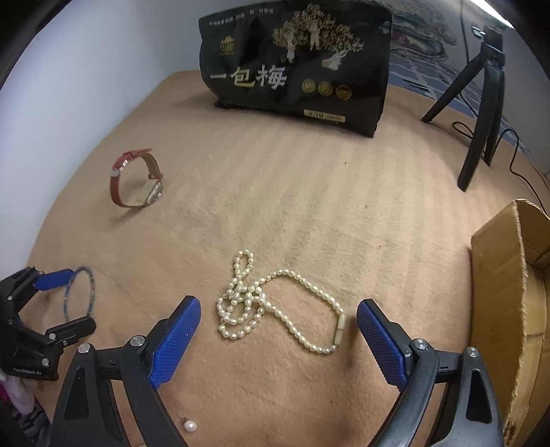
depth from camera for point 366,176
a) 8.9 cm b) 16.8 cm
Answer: b) 16.8 cm
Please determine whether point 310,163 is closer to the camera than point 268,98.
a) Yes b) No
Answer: a) Yes
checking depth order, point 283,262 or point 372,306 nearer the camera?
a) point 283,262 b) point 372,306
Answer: b) point 372,306
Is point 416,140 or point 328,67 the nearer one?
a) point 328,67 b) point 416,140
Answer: a) point 328,67
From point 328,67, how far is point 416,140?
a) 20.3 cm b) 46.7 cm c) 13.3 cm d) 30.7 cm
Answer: c) 13.3 cm
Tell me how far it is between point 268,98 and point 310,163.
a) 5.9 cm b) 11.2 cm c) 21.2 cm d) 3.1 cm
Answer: b) 11.2 cm
